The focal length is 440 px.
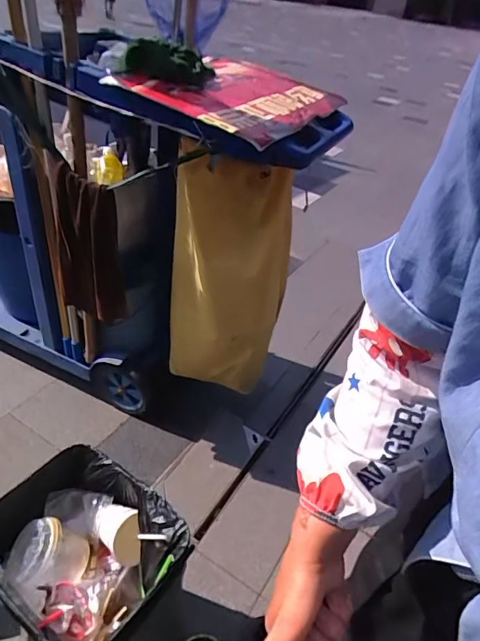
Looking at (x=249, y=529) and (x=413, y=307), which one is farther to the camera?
(x=249, y=529)

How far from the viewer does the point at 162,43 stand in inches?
34.68

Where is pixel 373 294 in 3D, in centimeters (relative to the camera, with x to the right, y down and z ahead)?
(11.0, -2.1, 36.6)

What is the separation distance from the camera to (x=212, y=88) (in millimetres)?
936

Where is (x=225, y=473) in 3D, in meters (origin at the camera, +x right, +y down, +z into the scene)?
(-0.044, 0.452, 1.307)

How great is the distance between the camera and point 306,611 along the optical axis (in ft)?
1.229

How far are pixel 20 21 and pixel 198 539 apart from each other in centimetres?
143.5

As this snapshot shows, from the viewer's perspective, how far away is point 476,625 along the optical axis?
0.370 m

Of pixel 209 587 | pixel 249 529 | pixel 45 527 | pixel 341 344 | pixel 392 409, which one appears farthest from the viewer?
pixel 341 344

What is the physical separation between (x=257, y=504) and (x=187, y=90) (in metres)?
1.038

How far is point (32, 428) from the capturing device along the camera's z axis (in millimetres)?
1371

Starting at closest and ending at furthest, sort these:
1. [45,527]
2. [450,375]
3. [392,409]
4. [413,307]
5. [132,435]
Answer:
[450,375]
[413,307]
[392,409]
[45,527]
[132,435]

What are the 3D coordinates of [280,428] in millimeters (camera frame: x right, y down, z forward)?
(133, 355, 1446)

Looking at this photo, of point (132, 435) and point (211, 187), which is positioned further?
point (132, 435)

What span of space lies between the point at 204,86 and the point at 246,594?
1.147m

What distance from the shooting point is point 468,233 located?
264mm

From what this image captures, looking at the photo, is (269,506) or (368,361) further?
(269,506)

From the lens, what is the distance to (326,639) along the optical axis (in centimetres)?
39.4

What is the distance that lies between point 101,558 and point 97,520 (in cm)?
6.7

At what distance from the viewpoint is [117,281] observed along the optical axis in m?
1.206

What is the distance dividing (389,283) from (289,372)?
1300 millimetres

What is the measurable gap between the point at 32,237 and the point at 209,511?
2.987 feet

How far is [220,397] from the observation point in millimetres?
1490
